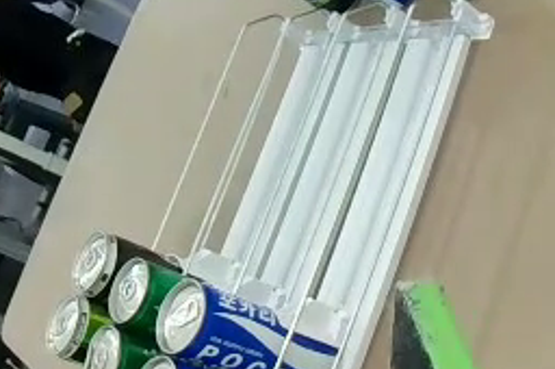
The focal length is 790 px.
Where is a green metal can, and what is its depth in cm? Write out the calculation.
Position in the image: (146, 283)
Edge pixels: (125, 328), (155, 263)
Apparent size = √((155 − 125)² + (328 − 263)²) = 72 px
Real size ≈ 5.3 cm
Depth = focal length × real size ÷ apparent size = 790 × 5.3 ÷ 72 = 58.2 cm
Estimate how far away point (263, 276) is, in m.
0.681
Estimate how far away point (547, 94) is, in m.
0.527
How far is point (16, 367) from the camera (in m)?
2.839
